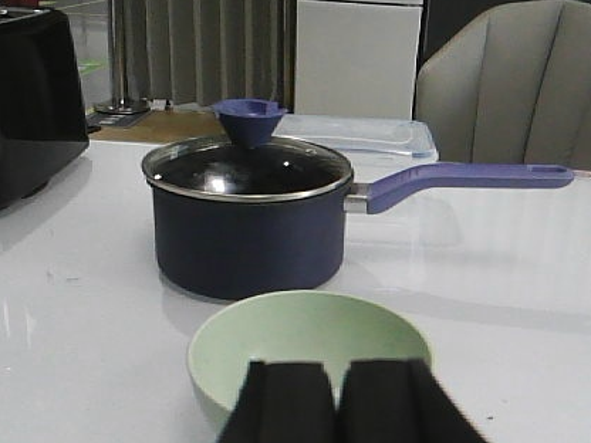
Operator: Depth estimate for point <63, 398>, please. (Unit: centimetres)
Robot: 43.8 cm
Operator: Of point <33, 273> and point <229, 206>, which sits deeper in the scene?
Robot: Point <33, 273>
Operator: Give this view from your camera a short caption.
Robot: Lidded saucepan and bowl on a white table
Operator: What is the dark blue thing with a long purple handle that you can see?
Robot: It is a saucepan with a glass lid.
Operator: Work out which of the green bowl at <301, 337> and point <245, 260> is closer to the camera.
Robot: The green bowl at <301, 337>
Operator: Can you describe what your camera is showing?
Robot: A pale green bowl sits just beyond two dark gripper fingers on a shiny white table, with a dark blue lidded saucepan behind it, a clear lidded container further back, a black object at the left and a beige padded chair at the right.
